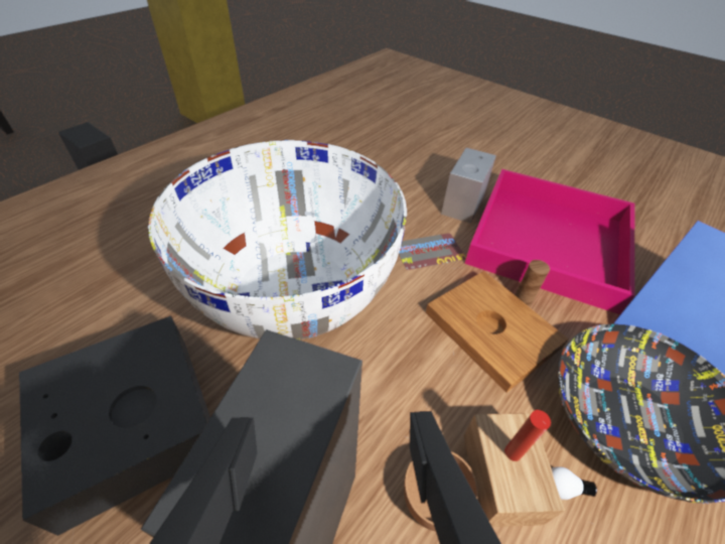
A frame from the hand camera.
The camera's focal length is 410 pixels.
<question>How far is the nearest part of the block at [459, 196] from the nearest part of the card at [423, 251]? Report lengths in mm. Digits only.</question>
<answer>37</answer>
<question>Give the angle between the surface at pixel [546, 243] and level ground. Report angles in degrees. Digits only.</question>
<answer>0</answer>
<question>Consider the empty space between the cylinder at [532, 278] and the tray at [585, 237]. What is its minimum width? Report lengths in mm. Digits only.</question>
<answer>18</answer>
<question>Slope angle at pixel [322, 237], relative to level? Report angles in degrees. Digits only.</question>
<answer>50</answer>
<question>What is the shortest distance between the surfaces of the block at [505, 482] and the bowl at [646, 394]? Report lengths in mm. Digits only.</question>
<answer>35</answer>
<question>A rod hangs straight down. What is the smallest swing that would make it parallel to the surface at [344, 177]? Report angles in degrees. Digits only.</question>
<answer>9</answer>
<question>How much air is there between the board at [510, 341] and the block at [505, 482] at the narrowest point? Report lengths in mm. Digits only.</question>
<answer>42</answer>
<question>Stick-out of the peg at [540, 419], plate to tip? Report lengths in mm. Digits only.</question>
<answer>63</answer>
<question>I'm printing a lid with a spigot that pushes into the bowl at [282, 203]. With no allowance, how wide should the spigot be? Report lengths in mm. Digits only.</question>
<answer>242</answer>
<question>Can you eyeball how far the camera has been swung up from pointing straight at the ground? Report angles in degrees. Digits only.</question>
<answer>43</answer>
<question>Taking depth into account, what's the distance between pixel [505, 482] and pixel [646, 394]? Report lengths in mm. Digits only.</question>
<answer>210</answer>
